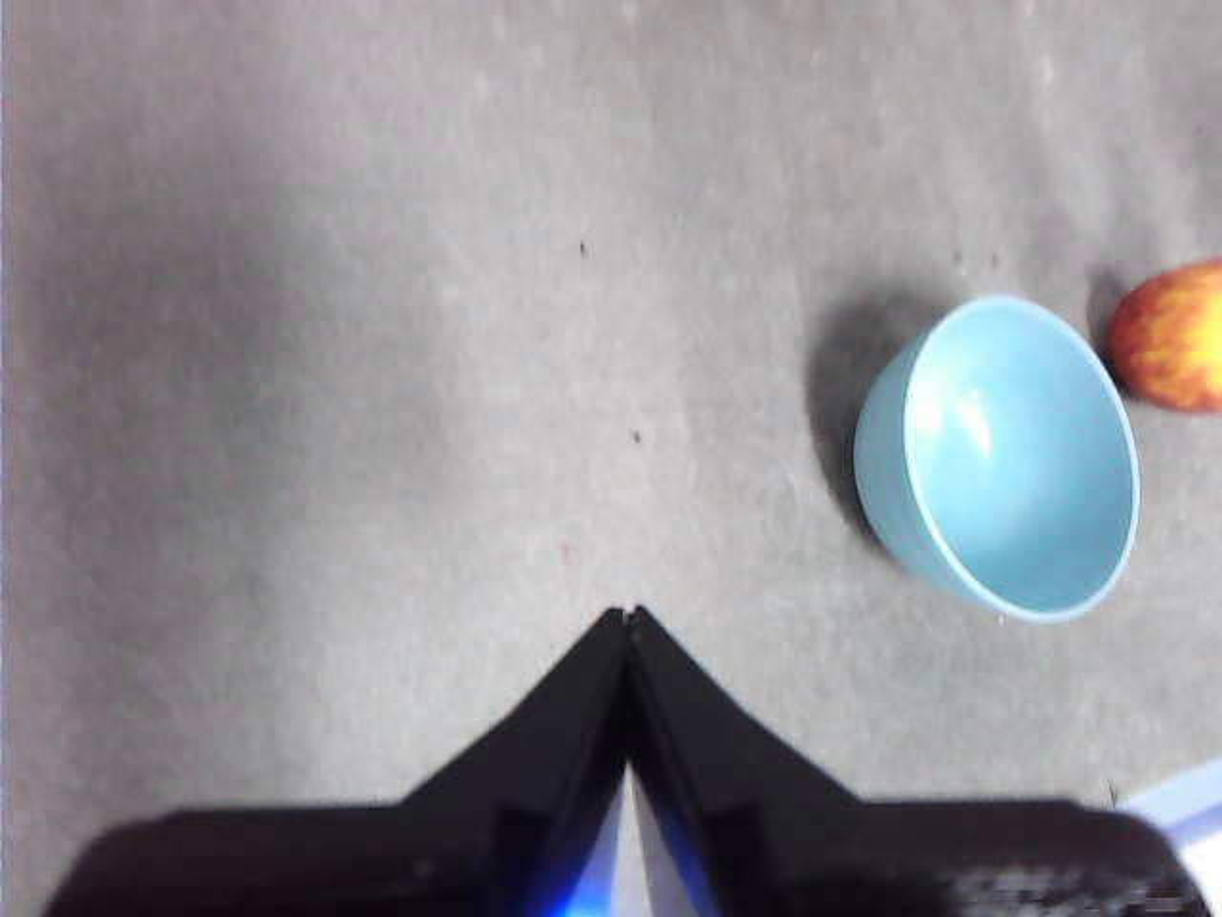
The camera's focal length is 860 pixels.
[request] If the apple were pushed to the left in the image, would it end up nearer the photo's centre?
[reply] yes
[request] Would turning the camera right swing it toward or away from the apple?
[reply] toward
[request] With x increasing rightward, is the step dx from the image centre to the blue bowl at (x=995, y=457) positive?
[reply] yes
